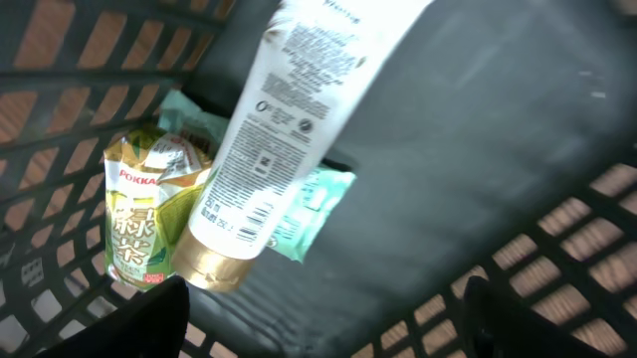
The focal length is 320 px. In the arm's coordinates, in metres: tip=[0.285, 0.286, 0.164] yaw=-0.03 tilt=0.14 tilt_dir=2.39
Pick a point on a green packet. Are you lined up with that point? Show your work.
Green packet: pixel (200, 125)
Where the gripper would land: (340, 157)
Error right in the image ≈ -0.089 m
Error up in the image ≈ 0.024 m
Image right, in the arm's axes = (cos(yaw), sin(yaw)) = (cos(-0.03), sin(-0.03)) = (1.000, -0.030)
Image up, in the arm's axes = (-sin(yaw), cos(yaw)) = (0.030, 1.000)
Move = error right × image right + error up × image up = -0.089 × (1.000, -0.030) + 0.024 × (0.030, 1.000) = (-0.088, 0.027) m
New position = tip + move = (0.285, 0.286) + (-0.088, 0.027) = (0.197, 0.313) m
Length of the move = √((-0.088)² + 0.027²) = 0.092 m
Lined up (within 0.02 m)? 0.092 ≥ 0.02, so no
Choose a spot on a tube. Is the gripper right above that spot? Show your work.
Tube: pixel (330, 40)
Where the gripper would land: (340, 157)
Error right in the image ≈ -0.005 m
Error up in the image ≈ 0.074 m
Image right, in the arm's axes = (cos(yaw), sin(yaw)) = (cos(-0.03), sin(-0.03)) = (1.000, -0.030)
Image up, in the arm's axes = (-sin(yaw), cos(yaw)) = (0.030, 1.000)
Move = error right × image right + error up × image up = -0.005 × (1.000, -0.030) + 0.074 × (0.030, 1.000) = (-0.003, 0.074) m
New position = tip + move = (0.285, 0.286) + (-0.003, 0.074) = (0.282, 0.360) m
Length of the move = √((-0.003)² + 0.074²) = 0.074 m
Lined up (within 0.02 m)? 0.074 ≥ 0.02, so no
